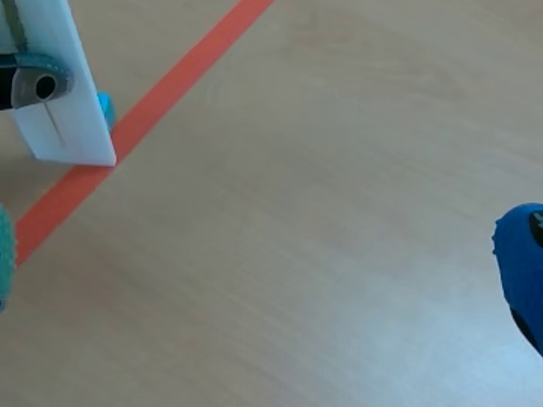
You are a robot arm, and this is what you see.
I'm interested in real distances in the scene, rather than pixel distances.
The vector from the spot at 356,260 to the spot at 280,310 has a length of 0.052 m.
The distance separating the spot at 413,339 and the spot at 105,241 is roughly 0.176 m.
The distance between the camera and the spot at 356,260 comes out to 0.332 m.
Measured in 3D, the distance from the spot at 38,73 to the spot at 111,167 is 0.094 m.
